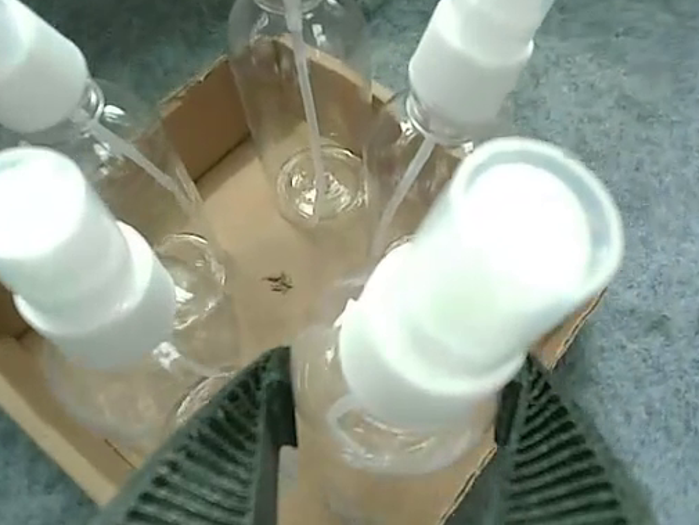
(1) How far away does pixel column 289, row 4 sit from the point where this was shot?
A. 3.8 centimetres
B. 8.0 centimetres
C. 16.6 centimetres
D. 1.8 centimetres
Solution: C
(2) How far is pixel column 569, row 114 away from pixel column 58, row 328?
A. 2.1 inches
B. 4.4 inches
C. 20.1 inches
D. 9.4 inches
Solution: D
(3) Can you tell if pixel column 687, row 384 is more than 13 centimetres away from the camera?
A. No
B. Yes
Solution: B
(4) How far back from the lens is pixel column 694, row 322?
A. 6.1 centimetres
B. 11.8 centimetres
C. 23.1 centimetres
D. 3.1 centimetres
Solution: C
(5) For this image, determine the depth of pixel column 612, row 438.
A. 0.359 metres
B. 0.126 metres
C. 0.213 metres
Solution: C
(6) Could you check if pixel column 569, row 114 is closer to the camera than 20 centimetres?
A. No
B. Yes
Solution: A
